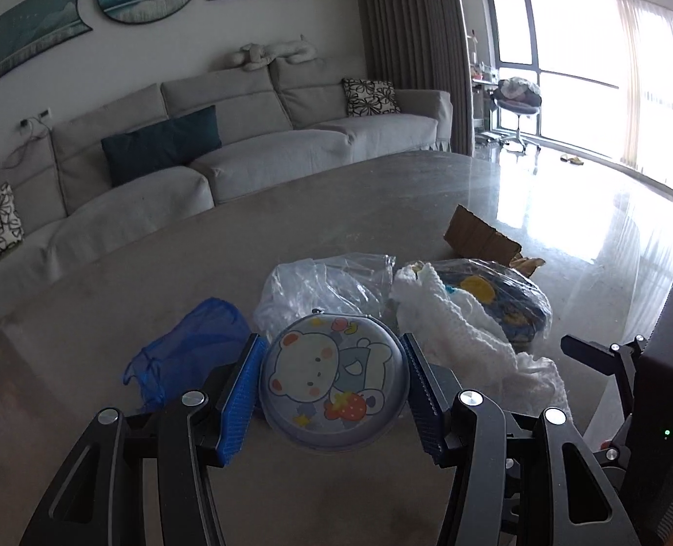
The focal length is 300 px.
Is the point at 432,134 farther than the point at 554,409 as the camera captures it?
Yes

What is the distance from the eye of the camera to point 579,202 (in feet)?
1.513

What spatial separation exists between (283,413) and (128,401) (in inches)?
8.43

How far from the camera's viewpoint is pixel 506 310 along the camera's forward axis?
21.9 centimetres

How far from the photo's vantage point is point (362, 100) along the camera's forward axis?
1795mm

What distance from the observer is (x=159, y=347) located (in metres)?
0.202

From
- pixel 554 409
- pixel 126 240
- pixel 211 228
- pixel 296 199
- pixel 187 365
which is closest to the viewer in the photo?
pixel 554 409

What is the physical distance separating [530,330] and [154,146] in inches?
62.16

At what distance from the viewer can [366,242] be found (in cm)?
39.4

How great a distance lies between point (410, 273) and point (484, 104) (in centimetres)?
375.9

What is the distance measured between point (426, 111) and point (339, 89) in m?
0.631

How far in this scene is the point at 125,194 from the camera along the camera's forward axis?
96.7cm

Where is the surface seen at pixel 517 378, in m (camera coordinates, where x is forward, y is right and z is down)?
(0.170, 0.125, 0.073)

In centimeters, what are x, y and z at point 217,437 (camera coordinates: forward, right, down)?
(6.5, -3.1, 4.3)

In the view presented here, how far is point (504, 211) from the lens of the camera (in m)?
0.440

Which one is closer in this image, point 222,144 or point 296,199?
point 296,199

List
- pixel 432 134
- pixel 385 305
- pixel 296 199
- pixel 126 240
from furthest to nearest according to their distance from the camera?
pixel 432 134, pixel 126 240, pixel 296 199, pixel 385 305

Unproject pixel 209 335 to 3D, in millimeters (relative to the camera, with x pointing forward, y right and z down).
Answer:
(212, -97, 49)

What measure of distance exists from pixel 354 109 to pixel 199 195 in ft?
4.247

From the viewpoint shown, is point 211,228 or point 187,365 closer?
point 187,365

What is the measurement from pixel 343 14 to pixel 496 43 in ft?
7.158

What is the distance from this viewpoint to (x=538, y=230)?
0.380 m

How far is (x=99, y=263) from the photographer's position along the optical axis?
45.0 centimetres
